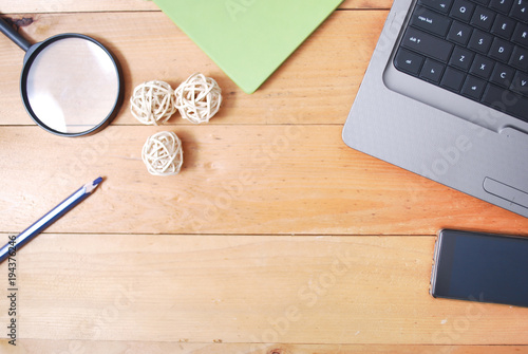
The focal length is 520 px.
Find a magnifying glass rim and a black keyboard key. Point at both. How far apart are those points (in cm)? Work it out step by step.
Magnifying glass rim: at (26, 71), depth ≈ 49.5 cm
Black keyboard key: at (427, 44), depth ≈ 46.2 cm
Difference in the image plane ≈ 37.4 cm
Depth difference = 49.5 - 46.2 = 3.3 cm
Total distance = sqrt(difference in the image plane^2 + depth difference^2) = sqrt(37.4^2 + 3.3^2) = 37.5 cm
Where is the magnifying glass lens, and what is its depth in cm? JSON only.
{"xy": [72, 86], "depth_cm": 49.8}
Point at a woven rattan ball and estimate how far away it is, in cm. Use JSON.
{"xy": [199, 98], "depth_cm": 47.5}
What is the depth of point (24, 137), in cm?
51.2
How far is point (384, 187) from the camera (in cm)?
50.8
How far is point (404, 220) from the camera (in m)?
0.508
